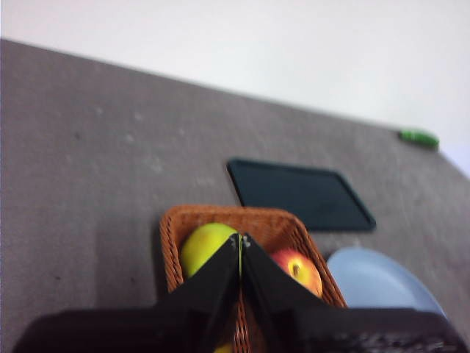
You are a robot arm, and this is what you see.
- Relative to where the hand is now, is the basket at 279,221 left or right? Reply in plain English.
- With the gripper as reference, the basket at 279,221 sits to the right.
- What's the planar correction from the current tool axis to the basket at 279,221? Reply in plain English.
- In the tool frame, pointing the fingers straight at the basket at 279,221 calls for a shift of 5.3 cm right and 14.4 cm down.
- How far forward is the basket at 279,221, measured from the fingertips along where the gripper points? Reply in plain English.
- The remaining forward travel before the fingers are even with the basket at 279,221 is 28.8 cm.
